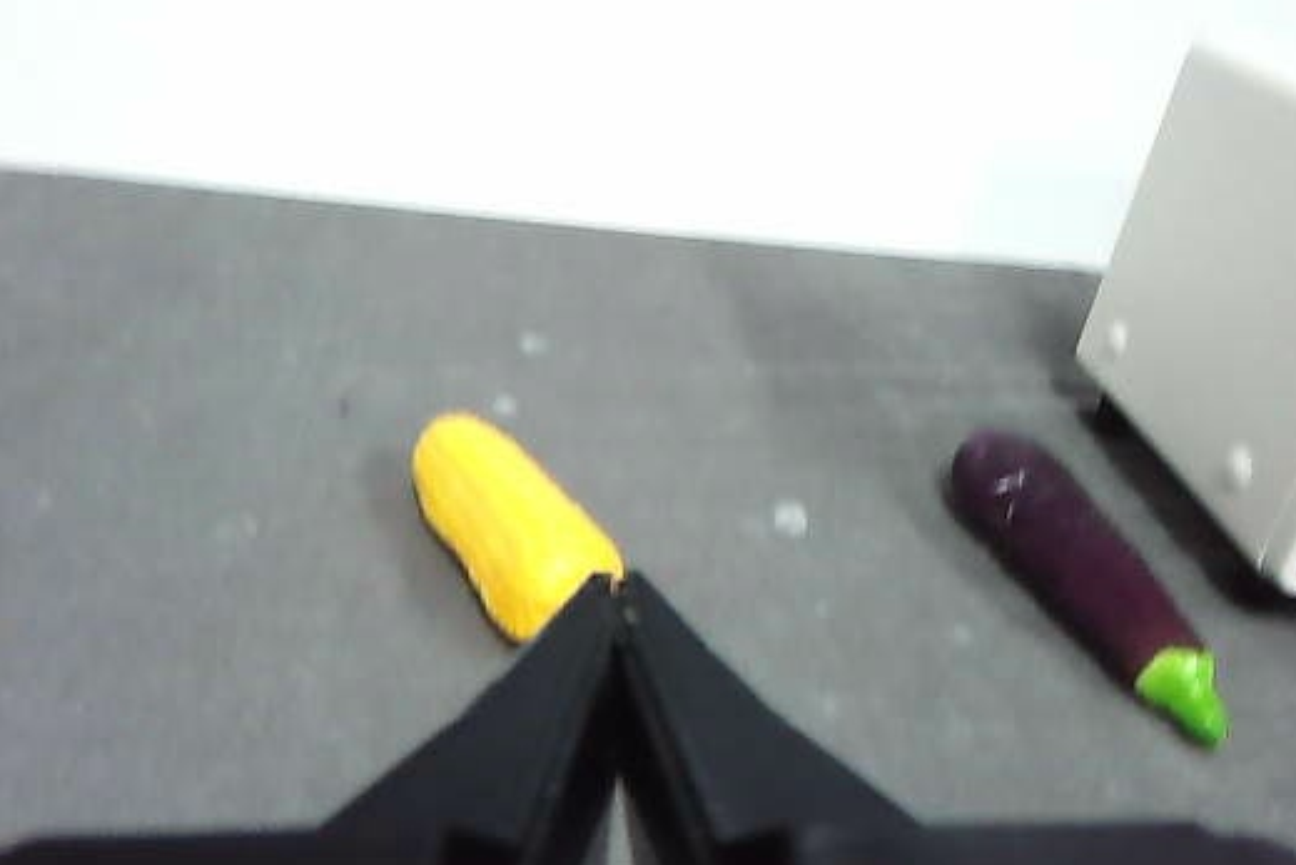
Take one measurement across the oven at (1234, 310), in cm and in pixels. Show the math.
Physical size ≈ 21.4 cm
Edges: (1234, 66), (1234, 544)
Size in pixels = 544 − 66 = 478 px
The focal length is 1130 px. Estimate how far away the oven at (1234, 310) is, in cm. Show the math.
Distance from the camera = focal length × physical size ÷ size in pixels = 1130 × 21.4 ÷ 478 = 50.6 cm
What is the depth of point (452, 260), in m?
0.694
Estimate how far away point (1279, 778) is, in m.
0.396
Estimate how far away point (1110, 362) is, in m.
0.590
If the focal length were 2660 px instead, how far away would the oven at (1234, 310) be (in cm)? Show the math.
Distance from the camera = focal length × physical size ÷ size in pixels = 2660 × 21.4 ÷ 478 = 119.1 cm
